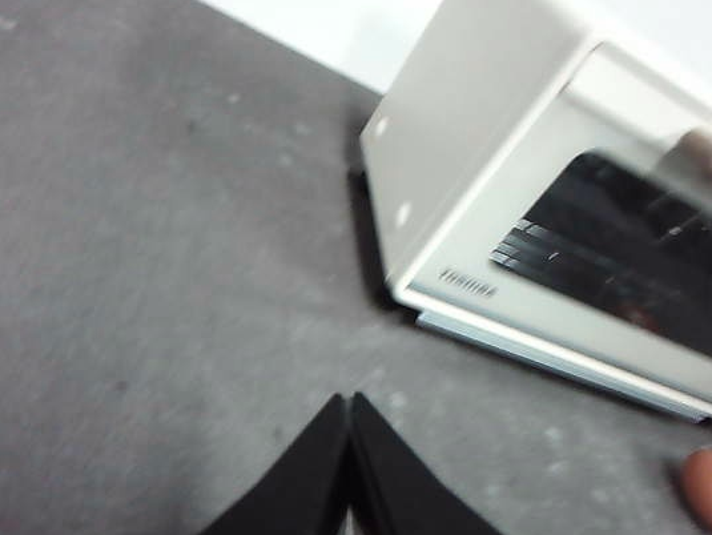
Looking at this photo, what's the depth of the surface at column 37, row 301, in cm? 26.9 cm
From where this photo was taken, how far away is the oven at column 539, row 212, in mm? 343 mm
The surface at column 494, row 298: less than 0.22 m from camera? Nope
